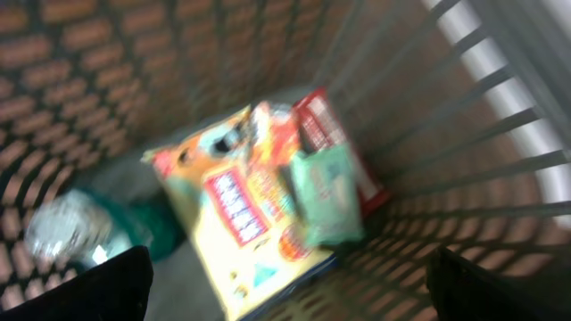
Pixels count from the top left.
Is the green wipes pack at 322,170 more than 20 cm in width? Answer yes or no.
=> no
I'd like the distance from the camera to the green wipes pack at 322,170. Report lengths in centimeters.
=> 35.5 cm
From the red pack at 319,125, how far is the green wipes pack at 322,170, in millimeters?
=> 69 mm
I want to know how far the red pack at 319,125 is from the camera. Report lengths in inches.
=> 15.3 in
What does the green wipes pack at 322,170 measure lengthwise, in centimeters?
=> 11.3 cm
